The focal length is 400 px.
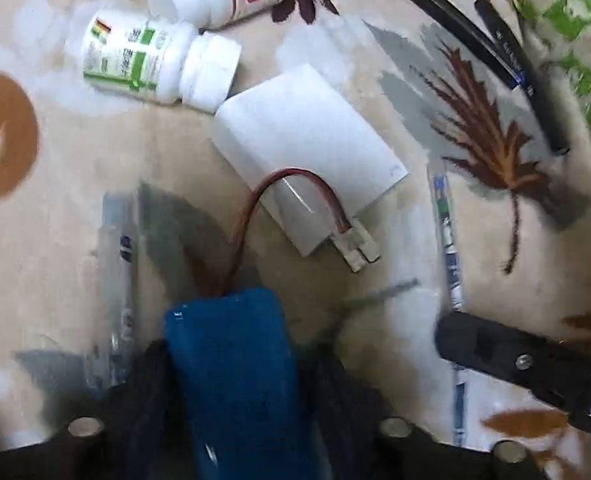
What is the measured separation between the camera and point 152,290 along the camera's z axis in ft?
0.38

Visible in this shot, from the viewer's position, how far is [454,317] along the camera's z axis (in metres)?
0.14

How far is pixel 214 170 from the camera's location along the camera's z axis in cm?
13.8

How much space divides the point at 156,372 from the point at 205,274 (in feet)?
0.12

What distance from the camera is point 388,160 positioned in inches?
5.20

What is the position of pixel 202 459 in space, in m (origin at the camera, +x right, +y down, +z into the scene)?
(-0.024, 0.060, 0.095)

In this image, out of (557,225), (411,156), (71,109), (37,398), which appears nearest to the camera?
(37,398)

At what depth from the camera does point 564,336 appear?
16.0 cm

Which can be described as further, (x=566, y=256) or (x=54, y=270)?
(x=566, y=256)

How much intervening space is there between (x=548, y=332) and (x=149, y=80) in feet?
0.66

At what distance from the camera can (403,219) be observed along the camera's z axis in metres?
0.15

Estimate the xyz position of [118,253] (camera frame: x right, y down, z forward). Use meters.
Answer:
(-0.056, 0.004, 0.117)

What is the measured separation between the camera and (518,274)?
0.16 meters

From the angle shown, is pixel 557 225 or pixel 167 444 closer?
pixel 167 444

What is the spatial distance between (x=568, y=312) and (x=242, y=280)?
0.17 metres

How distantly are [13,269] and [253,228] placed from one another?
8.3 cm

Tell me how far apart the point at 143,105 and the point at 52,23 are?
0.236 feet

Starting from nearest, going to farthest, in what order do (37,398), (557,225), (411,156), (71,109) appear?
(37,398)
(71,109)
(411,156)
(557,225)

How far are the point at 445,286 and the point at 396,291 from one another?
2.4 cm

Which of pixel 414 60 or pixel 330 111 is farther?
pixel 414 60

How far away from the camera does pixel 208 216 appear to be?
13.1cm

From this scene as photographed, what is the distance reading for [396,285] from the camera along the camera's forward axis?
0.465 feet

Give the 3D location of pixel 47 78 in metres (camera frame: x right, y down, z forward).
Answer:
(-0.099, -0.067, 0.129)
